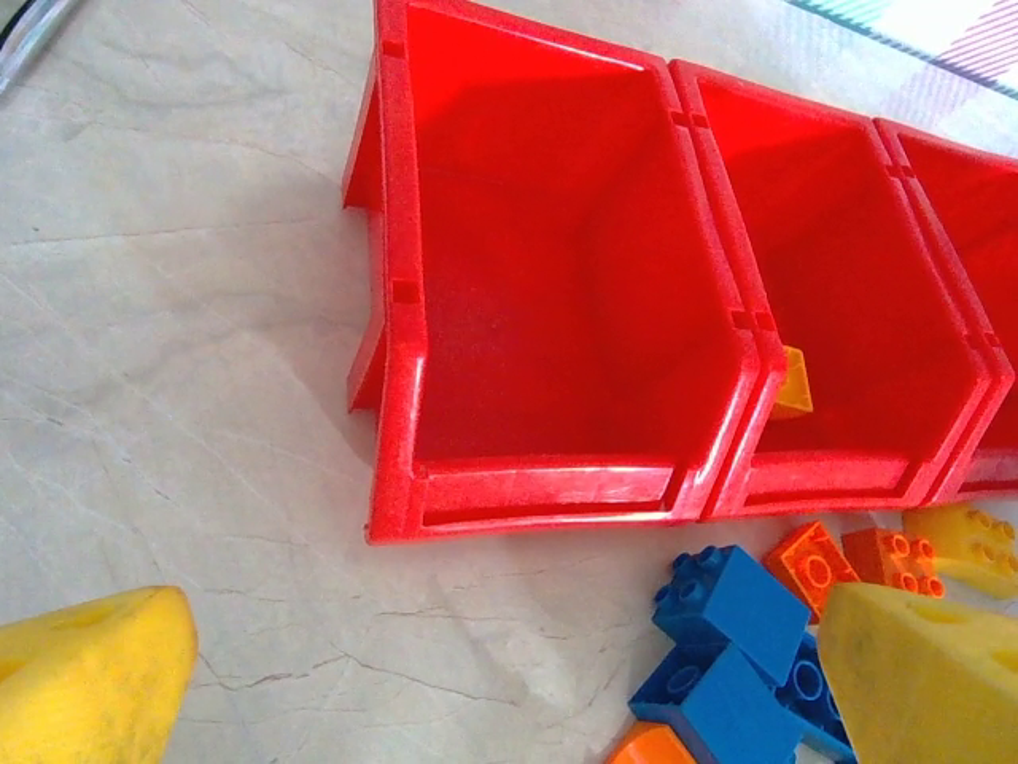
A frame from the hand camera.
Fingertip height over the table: 12.3 cm
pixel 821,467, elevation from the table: 4.7 cm
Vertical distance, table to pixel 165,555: 0.0 cm
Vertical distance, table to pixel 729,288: 8.0 cm
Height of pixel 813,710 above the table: 2.1 cm
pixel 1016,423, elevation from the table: 3.5 cm
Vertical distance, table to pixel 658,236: 6.0 cm
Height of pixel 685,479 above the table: 4.8 cm
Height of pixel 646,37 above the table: 0.0 cm
